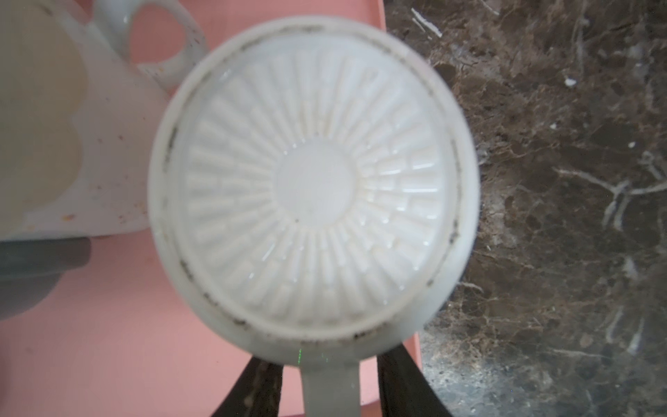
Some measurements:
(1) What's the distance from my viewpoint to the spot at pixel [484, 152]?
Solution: 15.3 centimeters, roughly.
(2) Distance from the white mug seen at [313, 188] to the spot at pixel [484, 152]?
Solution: 14.1 centimeters
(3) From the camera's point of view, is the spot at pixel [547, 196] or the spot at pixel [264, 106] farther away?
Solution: I'd go with the spot at pixel [547, 196].
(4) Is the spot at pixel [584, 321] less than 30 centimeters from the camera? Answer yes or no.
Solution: Yes.
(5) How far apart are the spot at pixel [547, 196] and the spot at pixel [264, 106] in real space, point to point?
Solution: Close to 18.5 centimeters.
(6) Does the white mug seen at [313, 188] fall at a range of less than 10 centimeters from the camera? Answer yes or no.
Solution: Yes.
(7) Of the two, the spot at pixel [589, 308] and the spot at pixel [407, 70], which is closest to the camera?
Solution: The spot at pixel [407, 70] is the nearer one.
